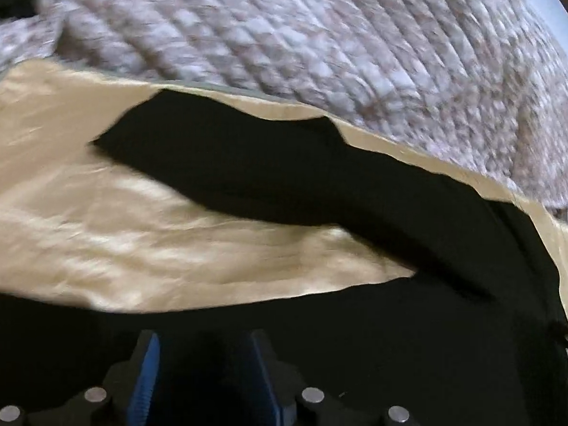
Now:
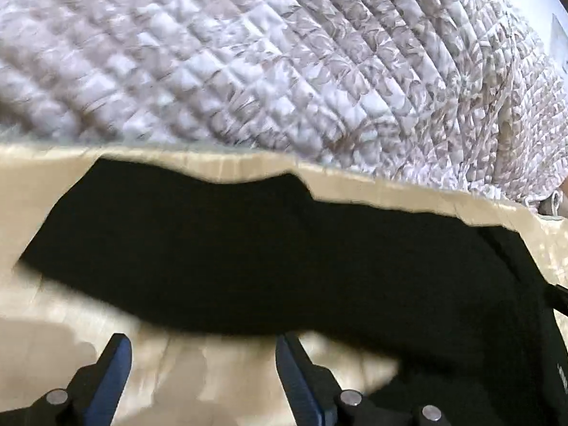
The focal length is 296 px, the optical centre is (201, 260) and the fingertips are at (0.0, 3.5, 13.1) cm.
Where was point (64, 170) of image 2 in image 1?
[130, 94]
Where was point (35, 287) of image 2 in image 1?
[105, 167]
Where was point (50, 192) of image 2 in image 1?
[116, 107]
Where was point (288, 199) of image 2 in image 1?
[323, 137]
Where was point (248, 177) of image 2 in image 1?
[290, 118]
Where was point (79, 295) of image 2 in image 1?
[145, 176]
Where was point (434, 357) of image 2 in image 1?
[451, 272]
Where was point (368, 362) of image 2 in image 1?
[388, 262]
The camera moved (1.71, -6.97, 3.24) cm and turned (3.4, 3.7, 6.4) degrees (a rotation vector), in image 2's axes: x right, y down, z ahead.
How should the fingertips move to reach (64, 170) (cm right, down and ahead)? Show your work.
Match in image 1: (130, 94)
Lens distortion: too large to triangulate
Estimated depth ≈ 25.7 cm
Right of the camera ≈ -13.3 cm
Down from the camera ≈ -8.8 cm
From the fingertips = (right, down, depth) − fingertips = (-13.3, -8.8, 25.7) − (0.0, 3.5, 13.1) = (-13.3, -12.3, 12.6) cm
Would closing now pinch that exact spot? no
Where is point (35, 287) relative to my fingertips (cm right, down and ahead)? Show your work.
Match in image 1: (105, 167)
Lens distortion: too large to triangulate
Estimated depth ≈ 18.0 cm
Right of the camera ≈ -11.4 cm
Down from the camera ≈ 1.9 cm
From the fingertips = (right, down, depth) − fingertips = (-11.4, 1.9, 18.0) − (0.0, 3.5, 13.1) = (-11.4, -1.6, 4.9) cm
Would closing now pinch that exact spot? no
